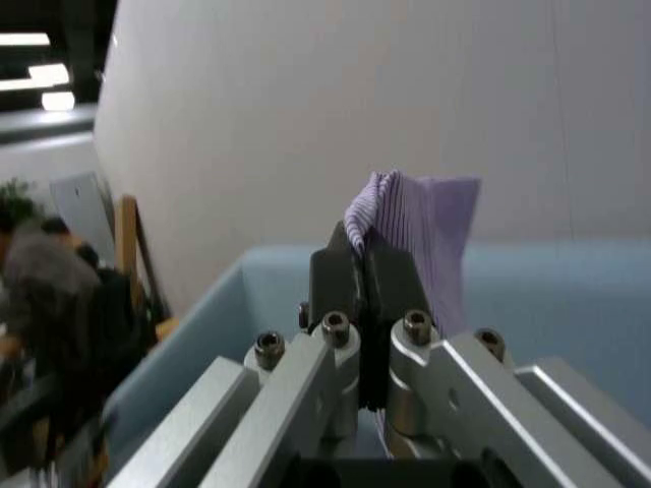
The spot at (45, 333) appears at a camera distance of 1.42m.
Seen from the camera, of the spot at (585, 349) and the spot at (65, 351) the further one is the spot at (65, 351).
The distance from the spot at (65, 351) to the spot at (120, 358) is 0.28m.
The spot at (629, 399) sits 0.48m from the camera.
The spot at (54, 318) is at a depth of 1.44m.
